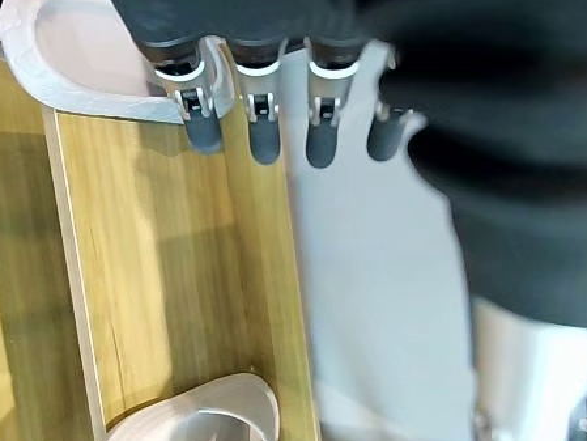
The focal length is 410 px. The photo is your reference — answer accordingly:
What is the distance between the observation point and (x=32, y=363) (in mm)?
487

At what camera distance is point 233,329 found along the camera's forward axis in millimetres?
529

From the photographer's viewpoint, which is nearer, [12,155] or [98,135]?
[98,135]

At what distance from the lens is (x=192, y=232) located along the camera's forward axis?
475 millimetres

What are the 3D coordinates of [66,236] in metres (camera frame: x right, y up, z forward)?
(-0.186, -0.013, 0.358)

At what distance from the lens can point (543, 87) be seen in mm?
48

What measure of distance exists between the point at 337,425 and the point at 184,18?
55.5 cm

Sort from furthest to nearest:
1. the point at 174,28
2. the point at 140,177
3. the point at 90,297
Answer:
the point at 140,177
the point at 90,297
the point at 174,28

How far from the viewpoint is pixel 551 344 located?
6.7 cm

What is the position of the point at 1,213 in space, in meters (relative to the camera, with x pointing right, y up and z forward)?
(-0.308, 0.007, 0.468)

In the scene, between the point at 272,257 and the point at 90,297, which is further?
the point at 272,257

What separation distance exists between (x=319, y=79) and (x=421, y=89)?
85 millimetres

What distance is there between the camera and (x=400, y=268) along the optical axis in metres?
0.475

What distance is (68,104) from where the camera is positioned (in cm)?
32.1

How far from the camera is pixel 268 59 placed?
0.136 m

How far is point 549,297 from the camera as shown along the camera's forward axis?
0.063m

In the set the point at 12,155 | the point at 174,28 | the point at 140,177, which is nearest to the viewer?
the point at 174,28

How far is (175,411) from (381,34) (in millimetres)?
406

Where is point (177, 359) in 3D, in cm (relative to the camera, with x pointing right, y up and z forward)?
(-11.9, -14.4, 44.1)

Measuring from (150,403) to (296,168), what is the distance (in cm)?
29.9

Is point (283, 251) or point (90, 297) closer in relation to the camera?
point (90, 297)

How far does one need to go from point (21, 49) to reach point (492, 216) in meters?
0.341

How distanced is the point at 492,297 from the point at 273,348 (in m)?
0.497
